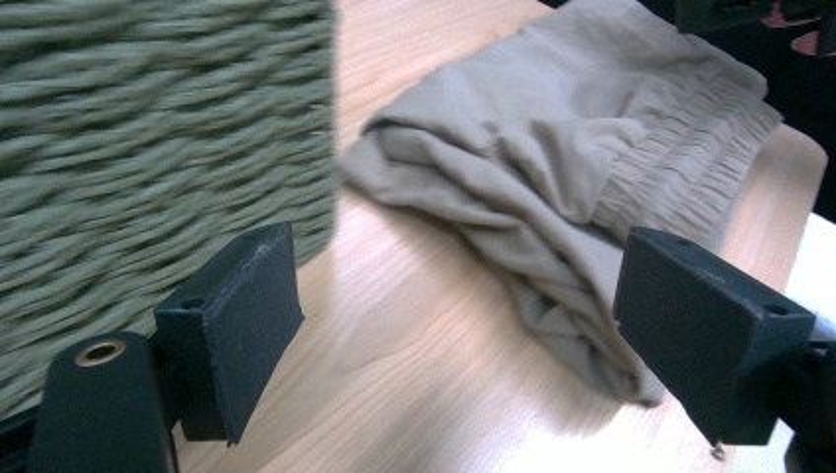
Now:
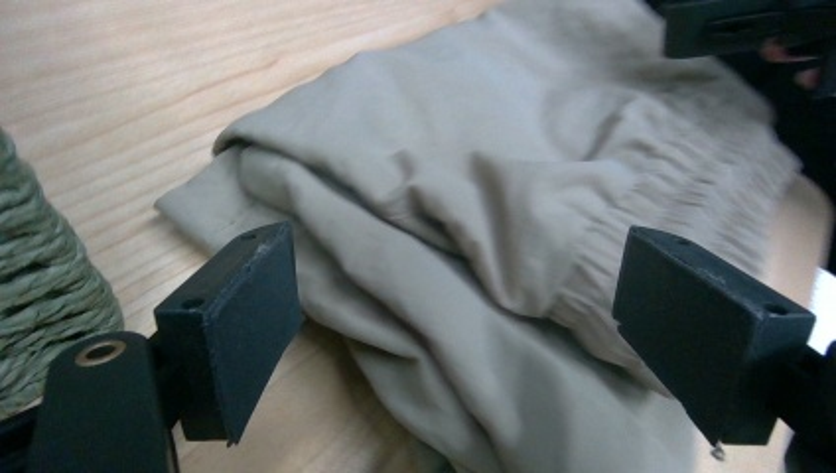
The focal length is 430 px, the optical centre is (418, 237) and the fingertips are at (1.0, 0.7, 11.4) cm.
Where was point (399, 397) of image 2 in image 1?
[506, 254]
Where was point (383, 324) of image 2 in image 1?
[493, 215]
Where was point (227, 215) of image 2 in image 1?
[377, 171]
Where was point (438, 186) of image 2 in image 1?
[514, 137]
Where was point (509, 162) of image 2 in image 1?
[557, 122]
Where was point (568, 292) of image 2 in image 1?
[606, 199]
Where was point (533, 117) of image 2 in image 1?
[569, 99]
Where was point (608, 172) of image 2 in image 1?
[627, 124]
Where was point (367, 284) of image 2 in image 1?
[482, 192]
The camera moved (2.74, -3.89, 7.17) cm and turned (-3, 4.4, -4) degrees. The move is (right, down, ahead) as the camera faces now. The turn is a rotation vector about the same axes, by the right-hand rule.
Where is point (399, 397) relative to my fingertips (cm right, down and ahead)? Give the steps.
Same point in image 1: (506, 254)
Lens distortion: small
With the camera's turn undone = (506, 254) rotated by (3, -4.4, 4) degrees = (471, 236)
Shift in y = 236 - 397 = -161 px
Pixels from centre = 236 - 237 = -1 px
Depth = (focal length * move down - pixels from centre * move ahead) / shift = (430 * (-3.89) - (-1) * 7.17) / (-161) = (-1672.7 - (-7.17)) / (-161) = -1665.53 / (-161) = 10.3 cm
Right of the camera = (x - centre x) * depth / focal length = (399 - 418) * 10.3 / 430 = -0.5 cm
Down from the camera = (y - centre y) * depth / focal length = (397 - 237) * 10.3 / 430 = 3.8 cm
Offset = (right, down, depth) - fingertips = (-0.5, 3.8, 10.3) - (1.0, 0.7, 11.4) = (-1.5, 3.1, -1.1) cm
Would the fingertips close on that exact spot? no
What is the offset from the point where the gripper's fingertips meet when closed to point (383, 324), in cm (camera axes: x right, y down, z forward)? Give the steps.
Same point in image 1: (493, 215)
Lens distortion: small
With the camera's turn undone = (493, 215) rotated by (3, -4.4, 4) degrees = (462, 197)
Shift in y = 197 - 324 = -127 px
Pixels from centre = 197 - 237 = -40 px
Depth = (focal length * move down - pixels from centre * move ahead) / shift = (430 * (-3.89) - (-40) * 7.17) / (-127) = (-1672.7 - (-286.8)) / (-127) = -1385.9 / (-127) = 10.9 cm
Right of the camera = (x - centre x) * depth / focal length = (383 - 418) * 10.9 / 430 = -0.9 cm
Down from the camera = (y - centre y) * depth / focal length = (324 - 237) * 10.9 / 430 = 2.2 cm
Offset = (right, down, depth) - fingertips = (-0.9, 2.2, 10.9) - (1.0, 0.7, 11.4) = (-1.9, 1.5, -0.5) cm
Would the fingertips close on that exact spot? maybe
